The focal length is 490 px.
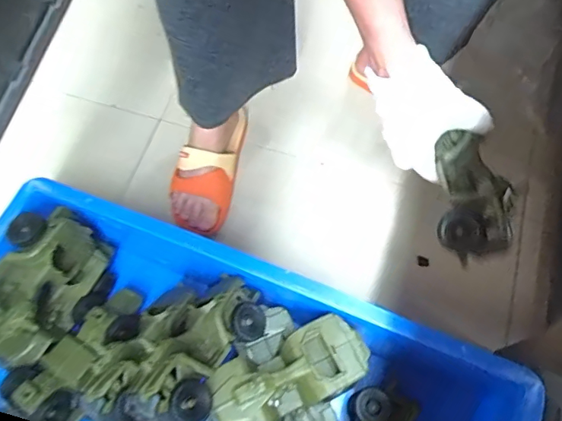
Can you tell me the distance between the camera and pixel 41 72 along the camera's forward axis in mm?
863

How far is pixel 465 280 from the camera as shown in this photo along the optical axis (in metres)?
0.707

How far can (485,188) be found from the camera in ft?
1.699

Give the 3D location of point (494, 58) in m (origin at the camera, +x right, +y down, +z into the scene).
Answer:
(0.376, -0.268, 0.859)

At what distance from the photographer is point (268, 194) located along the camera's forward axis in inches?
30.29

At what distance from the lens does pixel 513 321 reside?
677 millimetres

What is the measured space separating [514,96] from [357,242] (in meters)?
0.389

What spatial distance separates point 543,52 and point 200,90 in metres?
0.596

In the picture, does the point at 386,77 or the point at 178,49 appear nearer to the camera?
the point at 386,77

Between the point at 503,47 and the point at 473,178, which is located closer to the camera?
the point at 473,178

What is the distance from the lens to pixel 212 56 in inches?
22.02

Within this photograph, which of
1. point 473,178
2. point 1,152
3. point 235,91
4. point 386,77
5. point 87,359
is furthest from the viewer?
point 1,152

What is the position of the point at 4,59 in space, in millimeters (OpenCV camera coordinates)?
(-438, -239, 770)

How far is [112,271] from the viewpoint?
27.26 inches

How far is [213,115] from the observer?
67.0 cm

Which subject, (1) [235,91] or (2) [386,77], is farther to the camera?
(1) [235,91]

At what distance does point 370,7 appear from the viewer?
0.419 metres

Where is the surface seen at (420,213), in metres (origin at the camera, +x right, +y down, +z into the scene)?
(0.217, 0.005, 0.756)

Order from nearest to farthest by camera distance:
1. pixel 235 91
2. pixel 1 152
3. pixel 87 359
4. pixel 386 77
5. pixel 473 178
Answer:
pixel 386 77 → pixel 473 178 → pixel 87 359 → pixel 235 91 → pixel 1 152

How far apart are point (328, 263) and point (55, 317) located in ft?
1.250

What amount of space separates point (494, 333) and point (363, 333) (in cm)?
20.2

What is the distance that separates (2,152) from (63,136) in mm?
140

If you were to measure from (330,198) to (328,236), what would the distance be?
6.6cm
